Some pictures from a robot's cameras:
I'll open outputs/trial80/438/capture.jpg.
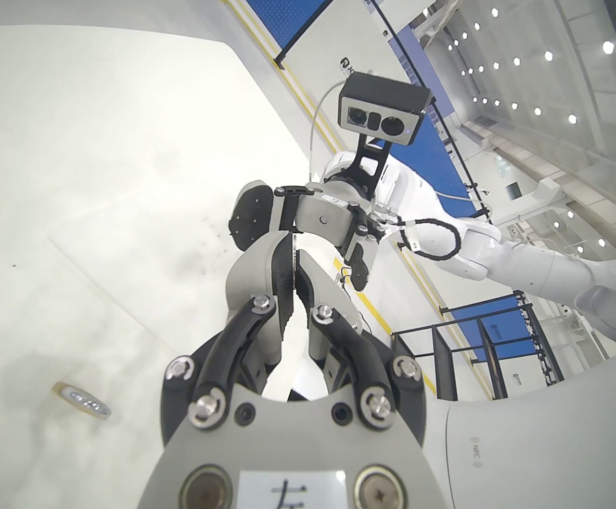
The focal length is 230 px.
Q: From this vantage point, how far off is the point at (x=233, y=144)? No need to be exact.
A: 451 mm
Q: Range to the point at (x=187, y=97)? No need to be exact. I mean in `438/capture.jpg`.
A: 399 mm
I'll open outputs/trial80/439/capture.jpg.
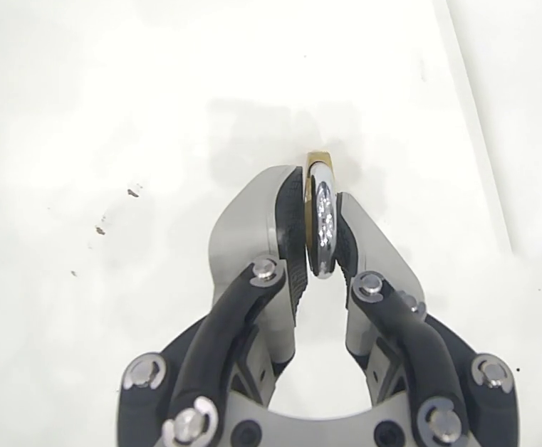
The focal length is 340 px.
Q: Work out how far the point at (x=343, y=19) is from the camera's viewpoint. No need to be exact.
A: 134 mm
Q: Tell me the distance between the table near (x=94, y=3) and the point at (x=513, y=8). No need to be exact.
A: 177 mm
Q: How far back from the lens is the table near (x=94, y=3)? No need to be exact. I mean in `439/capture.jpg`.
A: 139 mm
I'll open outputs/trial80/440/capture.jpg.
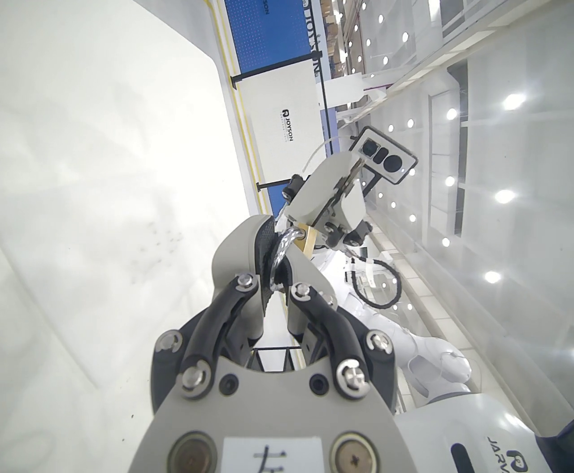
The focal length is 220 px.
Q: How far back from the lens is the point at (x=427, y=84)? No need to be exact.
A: 7129 mm
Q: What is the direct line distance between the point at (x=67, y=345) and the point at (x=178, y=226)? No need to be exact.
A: 217 mm
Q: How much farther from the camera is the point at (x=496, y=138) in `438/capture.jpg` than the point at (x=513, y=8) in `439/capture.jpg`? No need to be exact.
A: 4352 mm
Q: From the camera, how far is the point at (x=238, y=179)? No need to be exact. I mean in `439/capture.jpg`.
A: 157 mm
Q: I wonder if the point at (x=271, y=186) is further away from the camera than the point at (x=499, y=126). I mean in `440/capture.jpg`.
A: No
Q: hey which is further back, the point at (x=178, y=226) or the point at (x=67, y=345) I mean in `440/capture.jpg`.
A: The point at (x=178, y=226)
